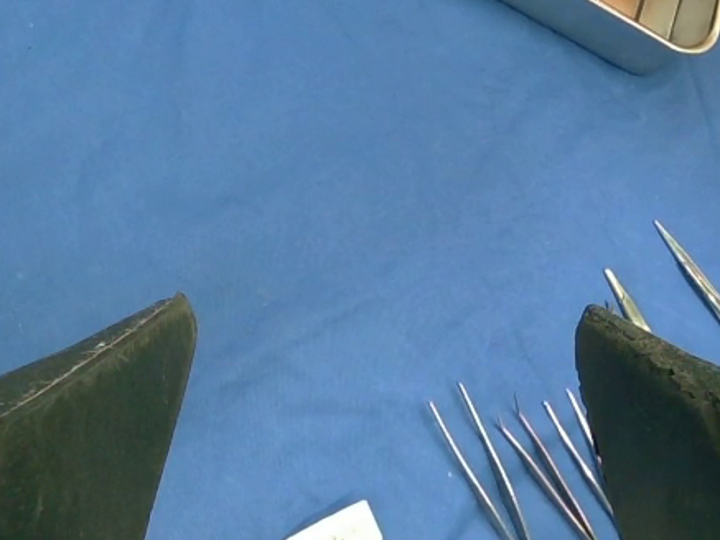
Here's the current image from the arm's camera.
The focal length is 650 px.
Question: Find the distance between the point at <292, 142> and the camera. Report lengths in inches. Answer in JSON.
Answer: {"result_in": 13.6}

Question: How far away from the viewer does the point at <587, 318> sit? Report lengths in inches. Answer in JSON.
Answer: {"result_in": 5.5}

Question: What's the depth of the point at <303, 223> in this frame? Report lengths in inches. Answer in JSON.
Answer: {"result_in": 13.4}

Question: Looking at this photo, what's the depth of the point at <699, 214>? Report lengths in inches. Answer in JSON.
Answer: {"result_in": 15.9}

